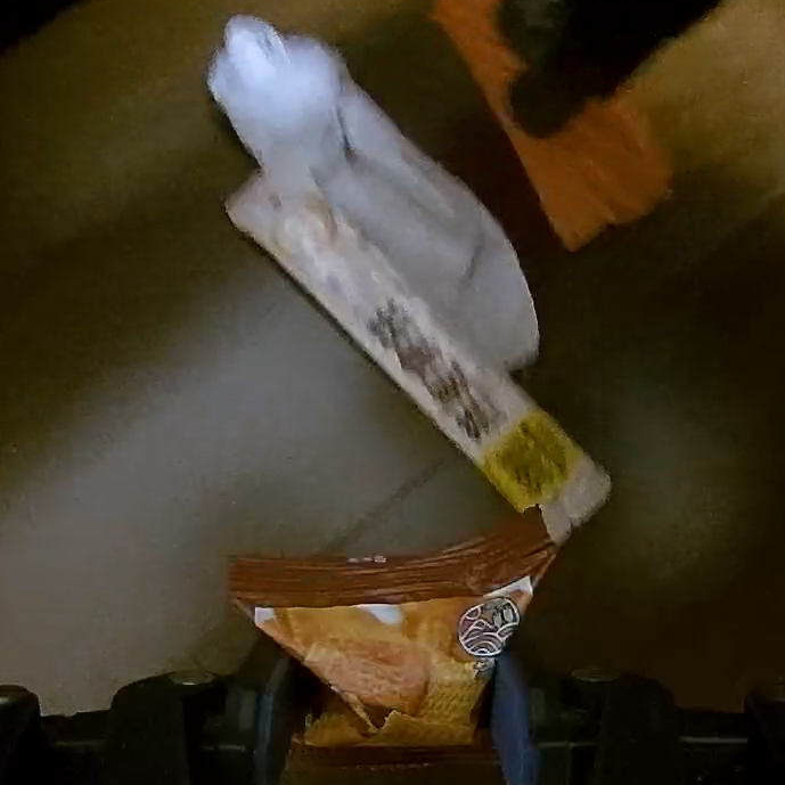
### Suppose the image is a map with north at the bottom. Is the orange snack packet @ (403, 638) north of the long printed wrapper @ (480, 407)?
yes

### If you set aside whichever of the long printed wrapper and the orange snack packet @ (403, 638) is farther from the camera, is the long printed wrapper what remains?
no

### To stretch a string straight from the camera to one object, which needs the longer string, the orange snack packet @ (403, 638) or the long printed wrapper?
the long printed wrapper

